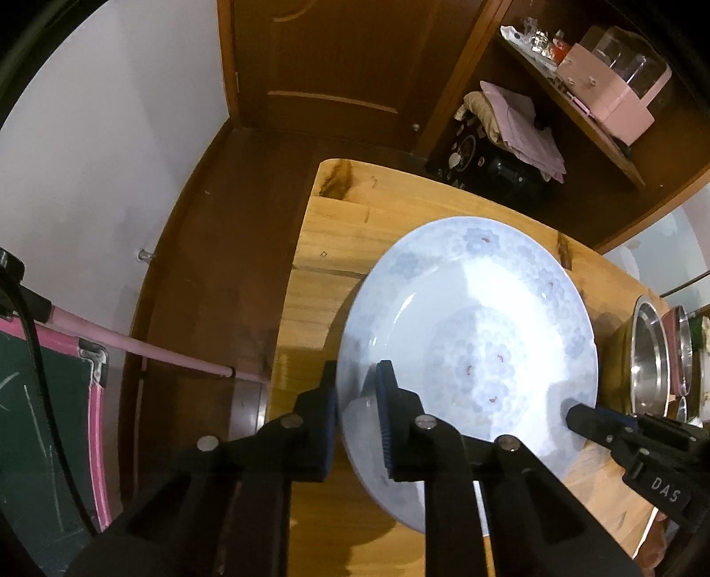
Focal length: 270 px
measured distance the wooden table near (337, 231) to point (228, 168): 103.3 centimeters
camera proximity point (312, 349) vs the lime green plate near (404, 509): Can't see any lime green plate
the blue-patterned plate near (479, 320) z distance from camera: 14.8 centimeters
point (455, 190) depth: 18.6 centimeters
